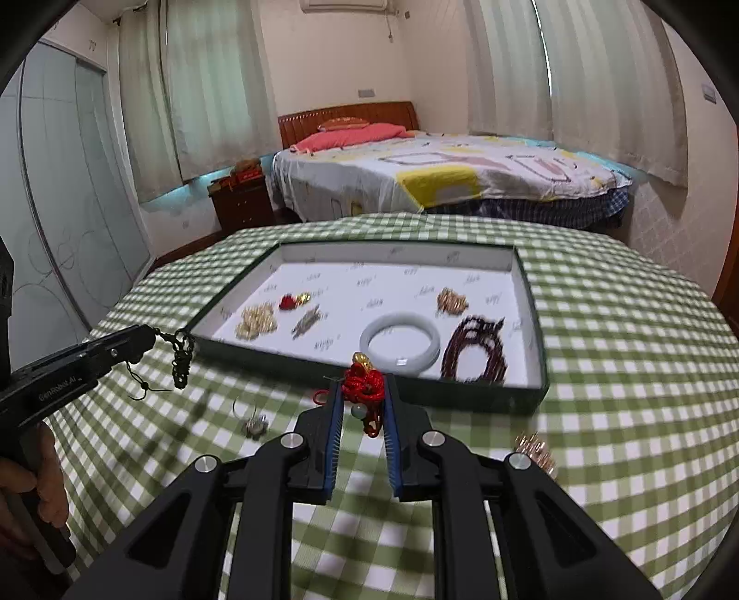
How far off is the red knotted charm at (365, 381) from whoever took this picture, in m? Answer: 0.120 meters.
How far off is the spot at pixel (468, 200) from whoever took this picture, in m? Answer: 0.605 meters.
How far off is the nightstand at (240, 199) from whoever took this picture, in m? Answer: 1.925 meters.
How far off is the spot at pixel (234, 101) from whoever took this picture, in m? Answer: 1.671 meters.
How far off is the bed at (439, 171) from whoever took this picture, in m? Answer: 0.571 meters.
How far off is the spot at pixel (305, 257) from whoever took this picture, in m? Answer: 0.405 meters.
